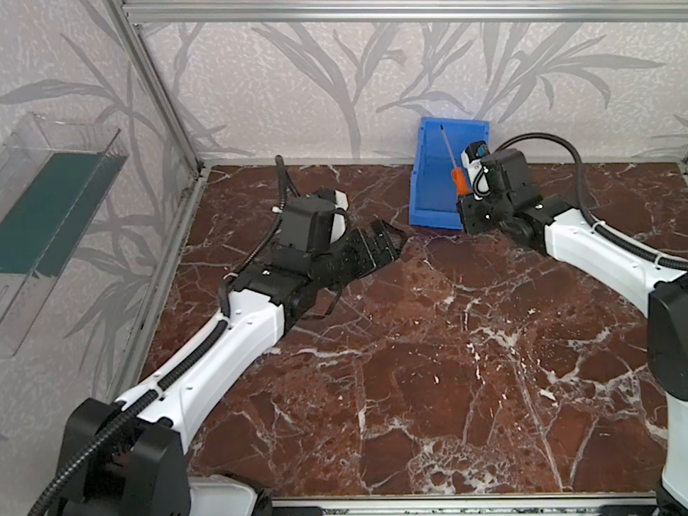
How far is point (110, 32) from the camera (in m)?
0.953
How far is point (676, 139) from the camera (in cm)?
124.1
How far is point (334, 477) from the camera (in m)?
0.808
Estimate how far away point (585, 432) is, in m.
0.852
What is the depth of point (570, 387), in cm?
89.6
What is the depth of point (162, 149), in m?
1.151
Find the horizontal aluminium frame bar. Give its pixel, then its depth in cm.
(134, 11), 95.5 cm
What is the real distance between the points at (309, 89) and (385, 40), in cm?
20.4
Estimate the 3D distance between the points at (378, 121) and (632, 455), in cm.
81.7
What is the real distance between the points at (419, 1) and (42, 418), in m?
0.924
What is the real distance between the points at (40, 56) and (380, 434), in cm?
78.4
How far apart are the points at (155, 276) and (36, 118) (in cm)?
42.7
